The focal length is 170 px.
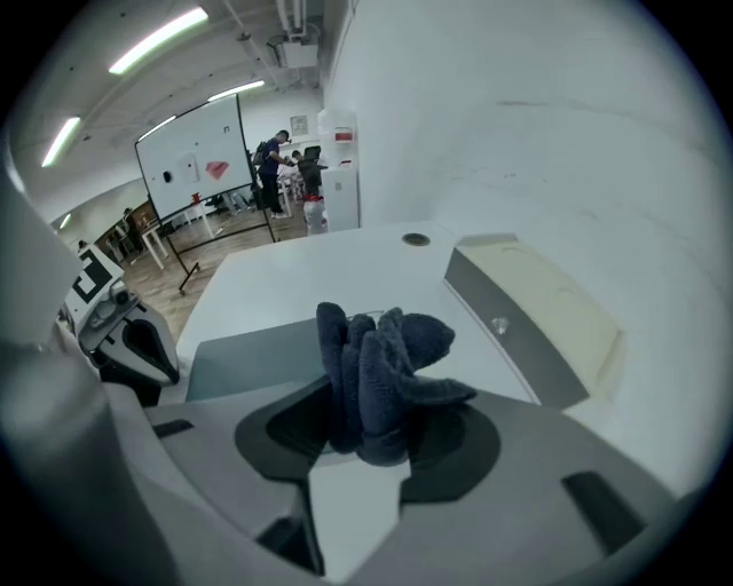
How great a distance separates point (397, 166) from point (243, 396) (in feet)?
2.69

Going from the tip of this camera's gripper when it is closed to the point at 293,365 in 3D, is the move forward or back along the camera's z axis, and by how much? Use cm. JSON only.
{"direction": "forward", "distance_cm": 6.7}

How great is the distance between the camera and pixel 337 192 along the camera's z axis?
4.260 feet

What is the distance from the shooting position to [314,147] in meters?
1.64

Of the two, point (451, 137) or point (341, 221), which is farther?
point (341, 221)

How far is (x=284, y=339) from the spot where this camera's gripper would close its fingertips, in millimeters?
132

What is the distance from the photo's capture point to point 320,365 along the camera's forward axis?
0.573ft

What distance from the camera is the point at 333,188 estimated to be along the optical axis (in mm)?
1271

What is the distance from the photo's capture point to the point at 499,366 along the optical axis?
0.547 feet

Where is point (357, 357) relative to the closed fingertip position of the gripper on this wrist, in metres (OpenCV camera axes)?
(0.002, -0.015, -0.014)

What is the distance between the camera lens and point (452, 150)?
1.105 feet

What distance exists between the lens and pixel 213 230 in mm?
2554

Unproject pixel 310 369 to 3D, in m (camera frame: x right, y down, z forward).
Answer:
(-0.060, 0.085, 0.171)

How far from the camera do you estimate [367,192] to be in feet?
3.69

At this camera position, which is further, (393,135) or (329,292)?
(393,135)

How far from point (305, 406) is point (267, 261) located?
1.179ft

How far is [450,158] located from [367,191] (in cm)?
87.3

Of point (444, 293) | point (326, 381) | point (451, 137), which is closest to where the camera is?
point (326, 381)

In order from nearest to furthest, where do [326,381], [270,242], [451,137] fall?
[326,381] → [451,137] → [270,242]

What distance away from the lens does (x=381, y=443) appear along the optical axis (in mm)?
76

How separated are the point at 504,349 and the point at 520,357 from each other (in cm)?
2.5

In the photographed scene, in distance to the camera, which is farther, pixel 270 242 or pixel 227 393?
pixel 270 242

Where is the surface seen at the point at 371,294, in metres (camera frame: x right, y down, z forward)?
(0.008, 0.007, 0.267)

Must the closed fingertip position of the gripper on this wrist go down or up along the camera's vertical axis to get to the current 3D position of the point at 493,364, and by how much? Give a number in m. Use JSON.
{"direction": "down", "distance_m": 0.036}

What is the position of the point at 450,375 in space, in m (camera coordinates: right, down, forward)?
(0.093, 0.095, 0.169)

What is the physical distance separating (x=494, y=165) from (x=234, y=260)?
2.049 ft

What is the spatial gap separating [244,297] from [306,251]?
6.48 inches
